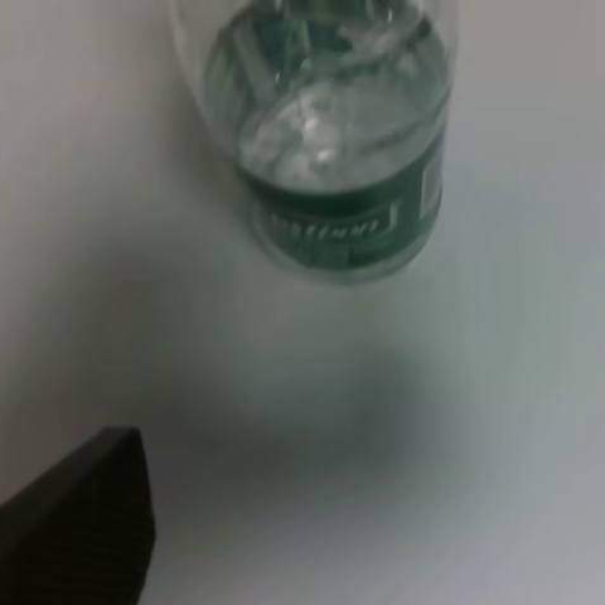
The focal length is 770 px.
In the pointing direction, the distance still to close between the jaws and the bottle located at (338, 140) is 6.3 centimetres.
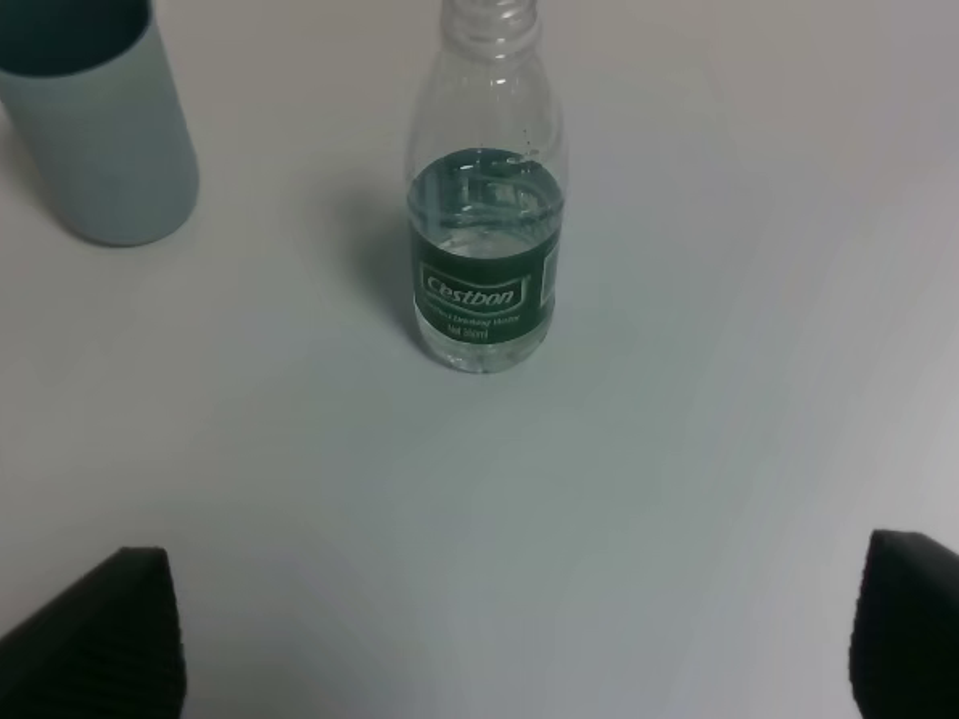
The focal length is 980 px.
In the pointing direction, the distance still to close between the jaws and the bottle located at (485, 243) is 24.6 centimetres.
